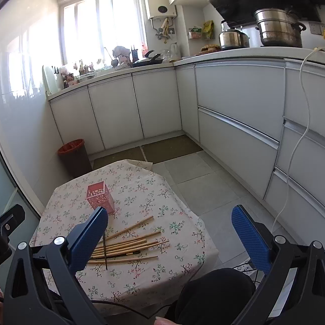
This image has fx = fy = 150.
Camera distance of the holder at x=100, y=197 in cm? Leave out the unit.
48.9

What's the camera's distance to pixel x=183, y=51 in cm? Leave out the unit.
148.3

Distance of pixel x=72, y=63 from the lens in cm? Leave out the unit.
137.9

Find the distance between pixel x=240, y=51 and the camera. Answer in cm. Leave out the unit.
47.3

